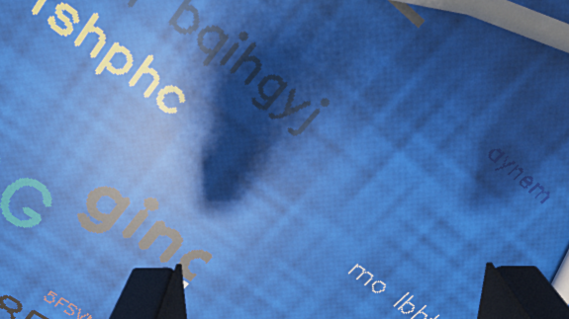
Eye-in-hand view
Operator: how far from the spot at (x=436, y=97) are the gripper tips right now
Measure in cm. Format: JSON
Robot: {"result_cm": 5.8}
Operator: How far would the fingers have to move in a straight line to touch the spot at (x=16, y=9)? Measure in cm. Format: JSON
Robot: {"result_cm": 10.2}
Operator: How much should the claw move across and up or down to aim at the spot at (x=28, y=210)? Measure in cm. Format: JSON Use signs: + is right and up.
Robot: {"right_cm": -8.3, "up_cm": 0.2}
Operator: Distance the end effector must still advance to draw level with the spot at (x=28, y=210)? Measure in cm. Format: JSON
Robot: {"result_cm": 3.4}
